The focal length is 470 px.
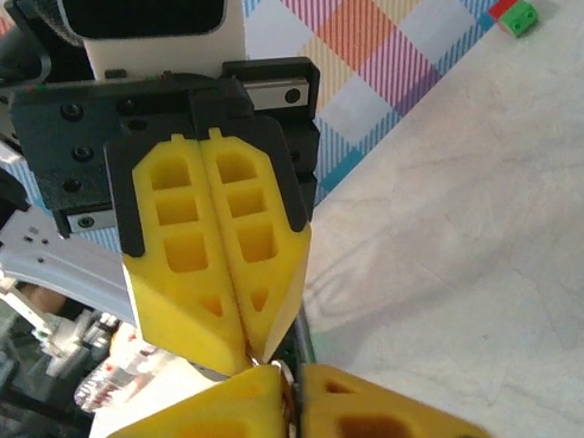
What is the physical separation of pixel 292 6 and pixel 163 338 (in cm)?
62.8

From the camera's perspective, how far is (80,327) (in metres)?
1.33

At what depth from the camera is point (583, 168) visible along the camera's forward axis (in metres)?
0.40

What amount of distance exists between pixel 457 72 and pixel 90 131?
1.957 ft

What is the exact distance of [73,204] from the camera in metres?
0.16

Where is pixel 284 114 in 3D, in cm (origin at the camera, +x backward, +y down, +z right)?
(-17.8, -4.0, -0.3)

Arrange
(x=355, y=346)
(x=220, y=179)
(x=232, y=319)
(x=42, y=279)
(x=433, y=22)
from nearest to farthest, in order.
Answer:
1. (x=232, y=319)
2. (x=220, y=179)
3. (x=42, y=279)
4. (x=355, y=346)
5. (x=433, y=22)

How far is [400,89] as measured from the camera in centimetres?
73.8

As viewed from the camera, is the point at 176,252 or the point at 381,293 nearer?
the point at 176,252

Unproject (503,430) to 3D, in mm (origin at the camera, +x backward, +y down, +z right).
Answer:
(-331, 149, 149)

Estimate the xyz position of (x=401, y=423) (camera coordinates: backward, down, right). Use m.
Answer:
(-0.070, 0.030, 0.016)

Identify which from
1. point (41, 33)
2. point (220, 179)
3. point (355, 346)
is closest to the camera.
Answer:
point (220, 179)

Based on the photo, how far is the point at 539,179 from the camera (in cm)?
42.8

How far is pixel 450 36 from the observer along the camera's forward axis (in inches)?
27.78

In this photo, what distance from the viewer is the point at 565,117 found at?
445 mm

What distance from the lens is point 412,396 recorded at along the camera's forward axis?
40.4 centimetres

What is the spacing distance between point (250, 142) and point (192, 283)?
0.05 metres

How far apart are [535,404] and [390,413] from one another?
0.31 metres

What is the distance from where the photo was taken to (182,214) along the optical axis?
4.97 inches

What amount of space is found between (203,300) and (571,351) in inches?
12.18

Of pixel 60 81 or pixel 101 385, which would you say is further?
pixel 101 385

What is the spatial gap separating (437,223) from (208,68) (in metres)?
0.39

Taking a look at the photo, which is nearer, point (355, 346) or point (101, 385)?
point (355, 346)
